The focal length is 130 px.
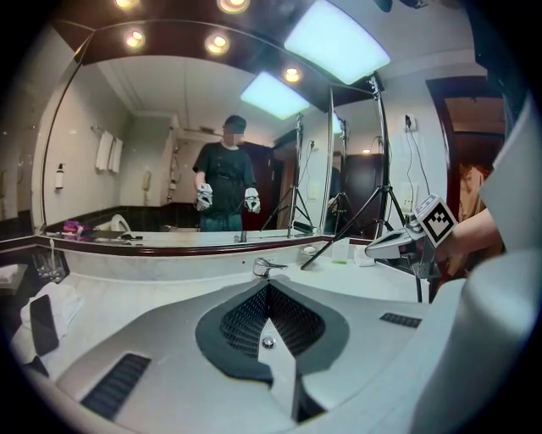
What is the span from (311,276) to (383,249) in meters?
0.365

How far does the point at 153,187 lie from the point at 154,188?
0.015m

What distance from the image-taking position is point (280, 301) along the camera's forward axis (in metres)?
0.087

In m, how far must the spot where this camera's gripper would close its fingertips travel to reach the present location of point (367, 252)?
0.239

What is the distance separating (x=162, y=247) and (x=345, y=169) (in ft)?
3.815

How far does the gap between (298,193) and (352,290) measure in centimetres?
70.8

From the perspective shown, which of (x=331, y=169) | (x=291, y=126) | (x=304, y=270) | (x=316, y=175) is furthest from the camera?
(x=291, y=126)

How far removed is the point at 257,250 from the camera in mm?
496

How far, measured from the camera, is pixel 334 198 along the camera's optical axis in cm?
91.6

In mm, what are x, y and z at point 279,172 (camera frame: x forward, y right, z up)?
(2049, 210, 720)

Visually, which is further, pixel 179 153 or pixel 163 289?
pixel 179 153

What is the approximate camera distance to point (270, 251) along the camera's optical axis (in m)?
0.535

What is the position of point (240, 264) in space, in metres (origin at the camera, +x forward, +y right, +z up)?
(0.476, -0.103, -0.193)

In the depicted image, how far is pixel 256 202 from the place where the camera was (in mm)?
926

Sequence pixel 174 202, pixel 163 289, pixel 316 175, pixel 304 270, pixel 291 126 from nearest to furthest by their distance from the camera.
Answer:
1. pixel 163 289
2. pixel 304 270
3. pixel 316 175
4. pixel 291 126
5. pixel 174 202

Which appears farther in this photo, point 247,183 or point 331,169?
point 247,183

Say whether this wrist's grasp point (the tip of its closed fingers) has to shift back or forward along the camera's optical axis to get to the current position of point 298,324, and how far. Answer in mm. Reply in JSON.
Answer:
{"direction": "back", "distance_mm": 44}

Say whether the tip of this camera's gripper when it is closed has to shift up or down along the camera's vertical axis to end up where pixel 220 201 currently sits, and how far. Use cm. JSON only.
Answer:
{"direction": "up", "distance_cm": 17.1}

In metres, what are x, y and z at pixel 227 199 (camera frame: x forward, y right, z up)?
(1.020, -0.321, 0.133)

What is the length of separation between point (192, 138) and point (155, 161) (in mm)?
671

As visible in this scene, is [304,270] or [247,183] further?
[247,183]

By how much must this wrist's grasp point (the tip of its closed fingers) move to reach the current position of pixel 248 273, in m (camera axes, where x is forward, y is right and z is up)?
(0.383, -0.081, -0.182)

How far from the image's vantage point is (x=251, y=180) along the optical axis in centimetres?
108.9

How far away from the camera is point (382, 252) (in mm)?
201

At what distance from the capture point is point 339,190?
35.21 inches

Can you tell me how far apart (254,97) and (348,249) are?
110.6cm

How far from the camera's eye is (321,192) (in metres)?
1.008
